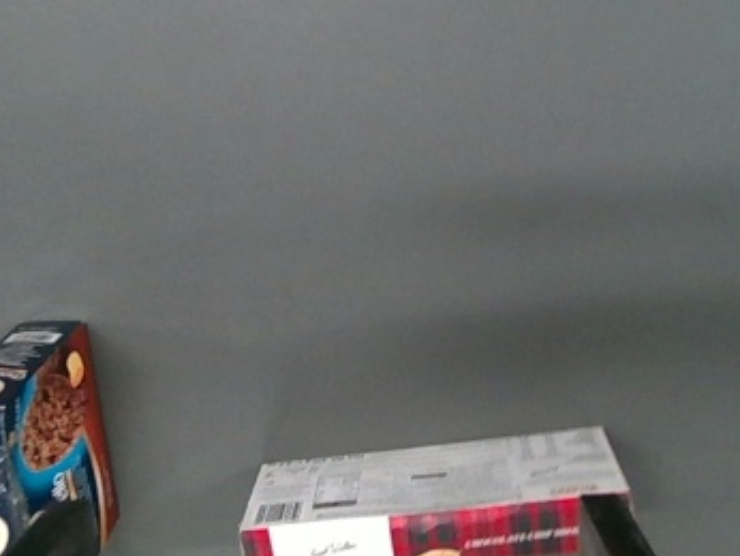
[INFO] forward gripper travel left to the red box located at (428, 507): 31.1 cm
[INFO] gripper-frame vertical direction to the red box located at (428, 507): down
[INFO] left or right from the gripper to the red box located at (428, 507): right
